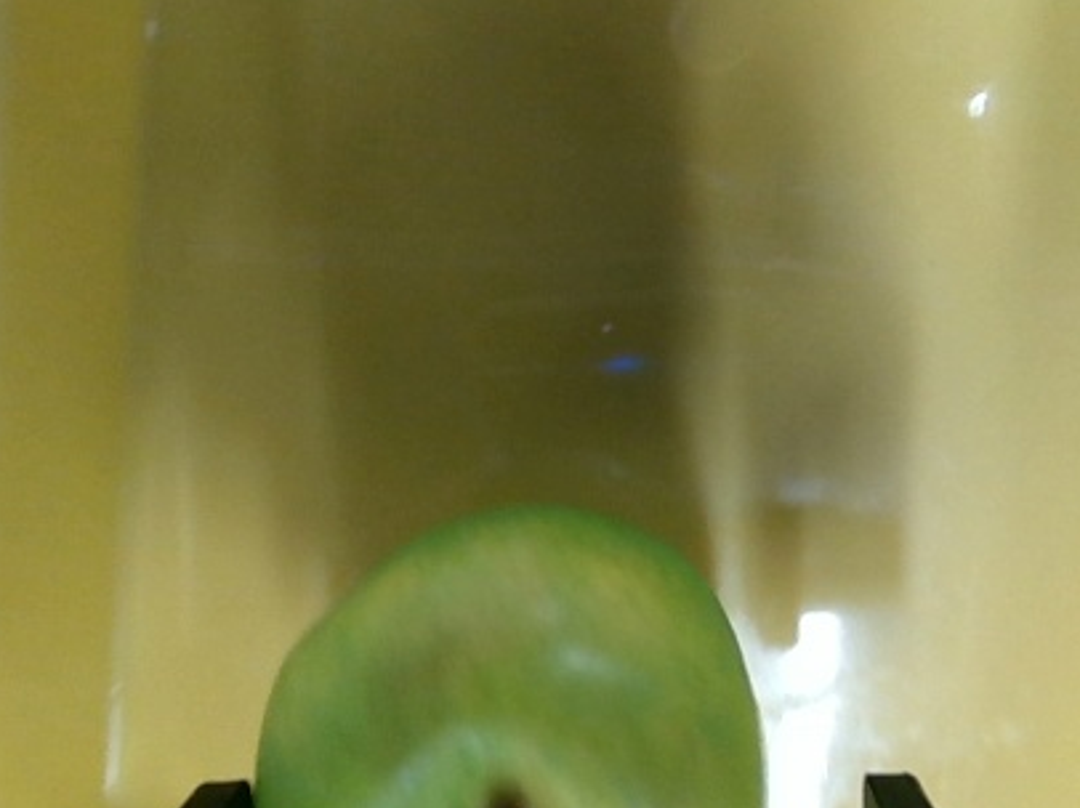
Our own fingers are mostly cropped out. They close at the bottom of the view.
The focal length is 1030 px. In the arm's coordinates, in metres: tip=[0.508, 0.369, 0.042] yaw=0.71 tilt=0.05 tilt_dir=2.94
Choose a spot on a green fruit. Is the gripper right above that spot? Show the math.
Green fruit: at (512, 761)
Going straight down, the gripper lands at: (560, 795)
Gap right in the picture ≈ -0.003 m
Gap up in the picture ≈ 0.020 m
Picture right, in the arm's axes = (cos(yaw), sin(yaw)) = (cos(0.71), sin(0.71)) = (0.758, 0.652)
Picture up, in the arm's axes = (-sin(yaw), cos(yaw)) = (-0.652, 0.758)
Move = gap right · picture right + gap up · picture up = -0.003 · (0.758, 0.652) + 0.020 · (-0.652, 0.758) = (-0.015, 0.013) m
New position = tip + move = (0.508, 0.369) + (-0.015, 0.013) = (0.493, 0.382) m
Length of the move = √((-0.015)² + 0.013²) = 0.01985 m
Lined up (within 0.02 m)? 0.01985 < 0.02, so yes
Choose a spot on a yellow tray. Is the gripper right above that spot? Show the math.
Yellow tray: at (908, 192)
Going straight down, the gripper lands at: (560, 795)
Gap right in the picture ≈ 0.063 m
Gap up in the picture ≈ 0.100 m
Picture right, in the arm's axes = (cos(yaw), sin(yaw)) = (cos(0.71), sin(0.71)) = (0.758, 0.652)
Picture up, in the arm's axes = (-sin(yaw), cos(yaw)) = (-0.652, 0.758)
Move = gap right · picture right + gap up · picture up = 0.063 · (0.758, 0.652) + 0.100 · (-0.652, 0.758) = (-0.017, 0.117) m
New position = tip + move = (0.508, 0.369) + (-0.017, 0.117) = (0.491, 0.486) m
Length of the move = √((-0.017)² + 0.117²) = 0.118 m
Lined up (within 0.02 m)? 0.118 ≥ 0.02, so no
